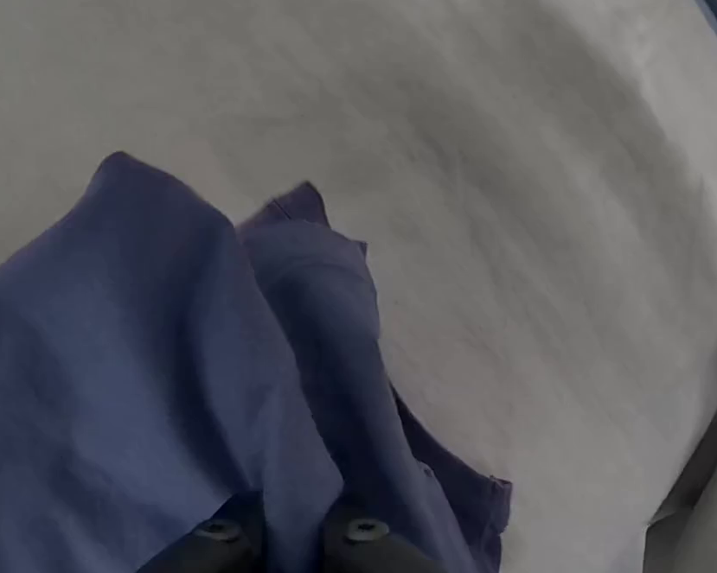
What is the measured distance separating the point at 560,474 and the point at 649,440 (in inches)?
2.50

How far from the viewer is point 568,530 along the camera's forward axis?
0.638 ft

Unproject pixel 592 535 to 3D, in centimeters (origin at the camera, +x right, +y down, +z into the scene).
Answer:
(11.3, 11.6, 19.8)

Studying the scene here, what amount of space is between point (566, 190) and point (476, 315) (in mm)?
95

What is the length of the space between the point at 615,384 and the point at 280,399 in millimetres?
184

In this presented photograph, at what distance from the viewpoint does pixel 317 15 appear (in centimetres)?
23.5

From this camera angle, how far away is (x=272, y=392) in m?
0.113

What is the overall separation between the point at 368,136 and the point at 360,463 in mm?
153

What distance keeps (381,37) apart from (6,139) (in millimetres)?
194

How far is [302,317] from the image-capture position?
0.128 meters

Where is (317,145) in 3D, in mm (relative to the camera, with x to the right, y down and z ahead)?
(-17, -63, 211)

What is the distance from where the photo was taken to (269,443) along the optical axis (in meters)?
0.108

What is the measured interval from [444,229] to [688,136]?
24.1 cm

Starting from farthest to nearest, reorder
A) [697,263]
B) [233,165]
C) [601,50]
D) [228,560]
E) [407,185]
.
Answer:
1. [601,50]
2. [697,263]
3. [407,185]
4. [233,165]
5. [228,560]

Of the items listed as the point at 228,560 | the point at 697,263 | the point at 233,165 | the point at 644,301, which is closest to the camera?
the point at 228,560

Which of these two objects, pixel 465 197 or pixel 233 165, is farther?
pixel 465 197

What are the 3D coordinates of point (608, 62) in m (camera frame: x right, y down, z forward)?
(0.181, -0.156, 0.298)

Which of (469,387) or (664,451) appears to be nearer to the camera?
(469,387)

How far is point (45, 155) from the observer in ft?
0.570

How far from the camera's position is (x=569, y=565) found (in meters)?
0.191

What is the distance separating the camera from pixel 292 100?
21.5 cm

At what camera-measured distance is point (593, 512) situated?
0.657 ft
